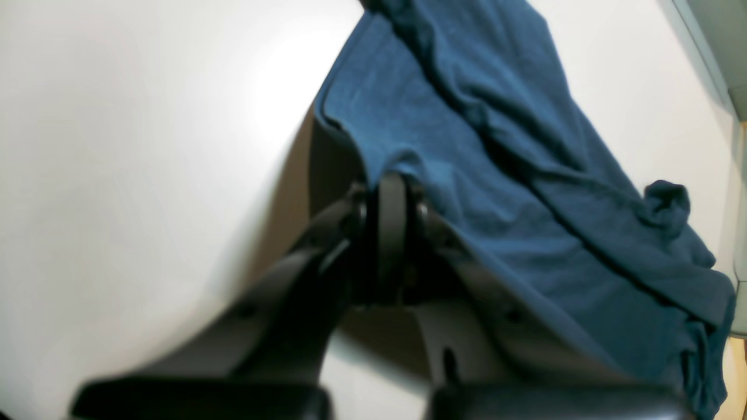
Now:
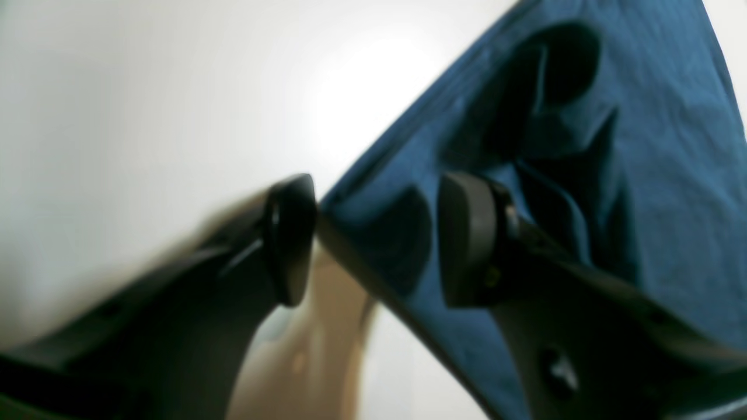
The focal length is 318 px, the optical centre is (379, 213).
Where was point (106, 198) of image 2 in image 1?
out of view
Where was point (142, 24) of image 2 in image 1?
out of view
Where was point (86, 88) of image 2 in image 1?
out of view
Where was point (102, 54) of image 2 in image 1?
out of view
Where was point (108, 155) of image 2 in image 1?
out of view
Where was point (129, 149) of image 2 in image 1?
out of view
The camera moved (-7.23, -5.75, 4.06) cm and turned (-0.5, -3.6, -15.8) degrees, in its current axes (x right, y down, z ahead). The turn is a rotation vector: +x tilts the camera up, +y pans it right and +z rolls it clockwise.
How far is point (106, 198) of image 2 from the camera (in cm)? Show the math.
Same point in image 1: out of view, so can't triangulate
Depth by eye ≈ 9.8 cm
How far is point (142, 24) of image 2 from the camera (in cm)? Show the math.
Same point in image 1: out of view, so can't triangulate
Depth by eye ≈ 9.9 cm
